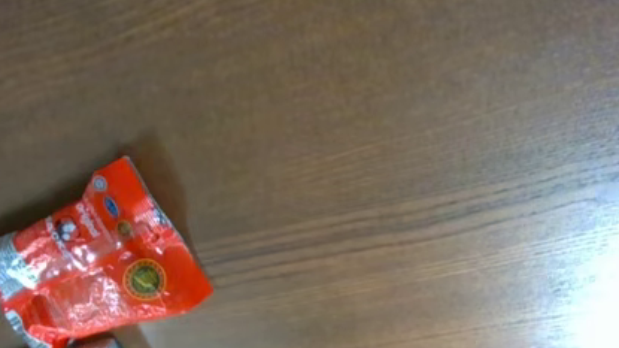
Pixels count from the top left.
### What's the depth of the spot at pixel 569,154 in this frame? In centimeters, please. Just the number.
28.9

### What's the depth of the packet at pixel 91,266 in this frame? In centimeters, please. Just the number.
31.5

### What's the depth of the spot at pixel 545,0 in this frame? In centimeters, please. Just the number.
27.1

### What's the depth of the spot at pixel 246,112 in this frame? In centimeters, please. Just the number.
30.6

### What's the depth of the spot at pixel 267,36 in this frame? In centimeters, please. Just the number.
29.3

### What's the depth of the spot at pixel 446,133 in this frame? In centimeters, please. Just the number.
29.4

